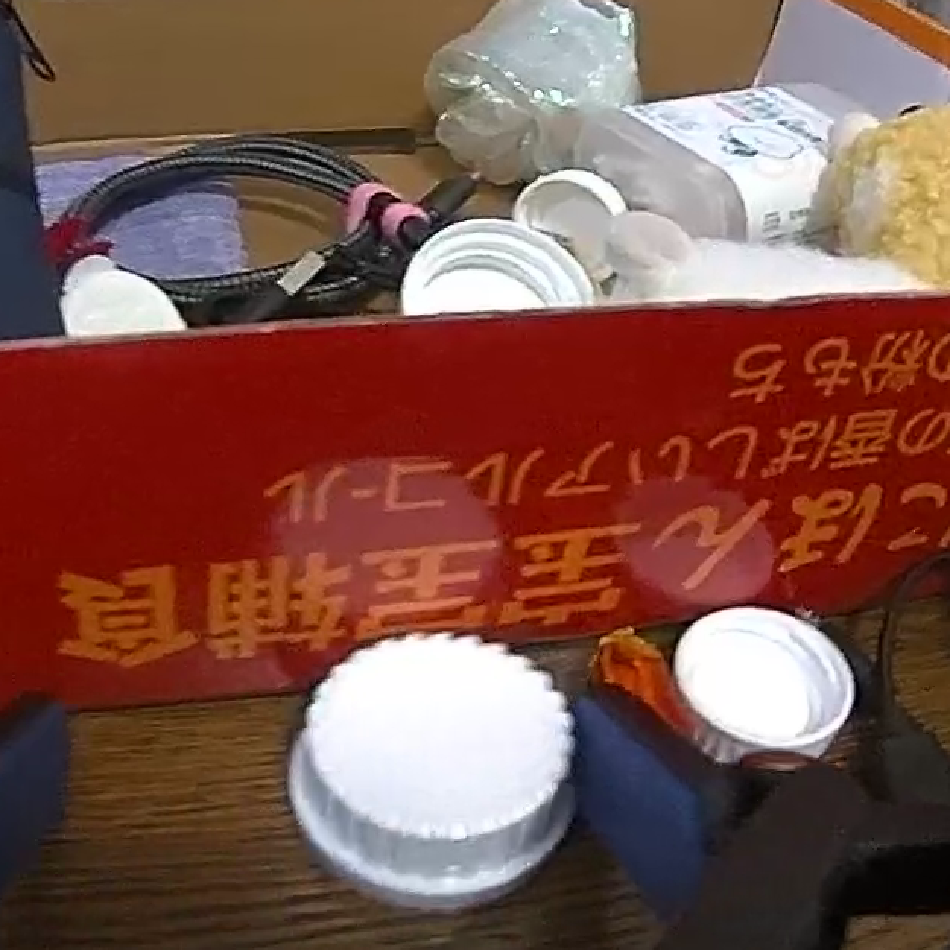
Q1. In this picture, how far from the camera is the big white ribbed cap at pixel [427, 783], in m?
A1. approximately 0.148 meters

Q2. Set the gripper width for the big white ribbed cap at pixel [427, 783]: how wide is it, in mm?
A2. approximately 40 millimeters

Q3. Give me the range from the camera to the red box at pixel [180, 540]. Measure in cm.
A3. approximately 15.1 centimeters

